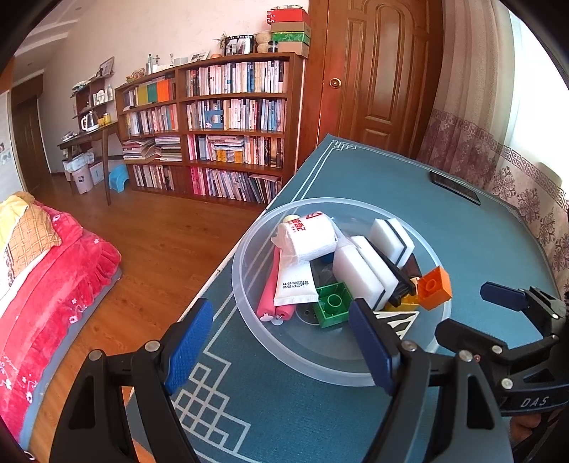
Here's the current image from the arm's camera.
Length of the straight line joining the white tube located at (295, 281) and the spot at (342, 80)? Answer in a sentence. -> They're about 136.4 cm apart.
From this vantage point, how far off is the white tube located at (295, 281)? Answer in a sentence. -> It's roughly 18.1 cm from the lens.
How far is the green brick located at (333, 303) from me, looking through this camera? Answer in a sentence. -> The depth is 18.2 cm.
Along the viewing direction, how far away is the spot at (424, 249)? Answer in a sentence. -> The camera is 21.7 cm from the spot at (424, 249).
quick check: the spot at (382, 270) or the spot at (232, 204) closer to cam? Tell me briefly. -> the spot at (382, 270)
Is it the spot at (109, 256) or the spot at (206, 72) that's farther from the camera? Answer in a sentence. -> The spot at (206, 72) is the more distant one.
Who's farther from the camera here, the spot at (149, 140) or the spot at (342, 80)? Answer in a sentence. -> The spot at (149, 140) is more distant.
